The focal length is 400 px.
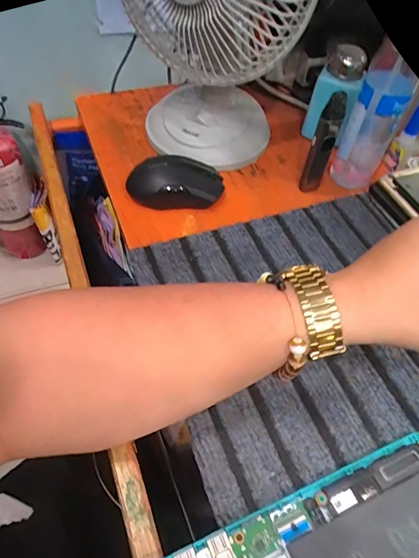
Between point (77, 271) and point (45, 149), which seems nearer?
point (77, 271)

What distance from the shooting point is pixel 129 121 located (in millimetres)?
529

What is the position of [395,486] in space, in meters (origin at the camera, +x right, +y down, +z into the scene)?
(0.124, 0.138, 0.265)

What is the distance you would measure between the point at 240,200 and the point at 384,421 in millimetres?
259

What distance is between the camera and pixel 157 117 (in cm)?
49.8

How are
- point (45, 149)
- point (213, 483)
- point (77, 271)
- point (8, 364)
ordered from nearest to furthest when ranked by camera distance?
1. point (8, 364)
2. point (213, 483)
3. point (77, 271)
4. point (45, 149)

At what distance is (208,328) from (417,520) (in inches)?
7.19

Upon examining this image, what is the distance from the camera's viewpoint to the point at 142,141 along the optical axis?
1.708 feet

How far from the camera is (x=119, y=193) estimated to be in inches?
17.20

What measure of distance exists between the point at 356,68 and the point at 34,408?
471 millimetres

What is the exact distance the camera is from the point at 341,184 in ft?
1.546

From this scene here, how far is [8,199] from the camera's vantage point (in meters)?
1.298

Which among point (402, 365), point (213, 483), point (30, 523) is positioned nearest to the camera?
point (213, 483)

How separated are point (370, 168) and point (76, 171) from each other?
0.417 meters

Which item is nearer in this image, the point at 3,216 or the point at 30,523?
the point at 30,523

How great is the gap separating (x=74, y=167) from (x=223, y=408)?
1.484 feet

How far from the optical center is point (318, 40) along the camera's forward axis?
549 millimetres

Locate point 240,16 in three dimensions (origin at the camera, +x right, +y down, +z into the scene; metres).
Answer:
(0.029, -0.243, 0.368)

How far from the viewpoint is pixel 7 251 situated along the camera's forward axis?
4.768ft

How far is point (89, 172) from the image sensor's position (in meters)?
0.608

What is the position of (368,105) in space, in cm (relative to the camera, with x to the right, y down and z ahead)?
(15.8, -17.3, 39.7)

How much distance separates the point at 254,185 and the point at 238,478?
1.032 feet

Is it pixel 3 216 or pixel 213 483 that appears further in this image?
pixel 3 216
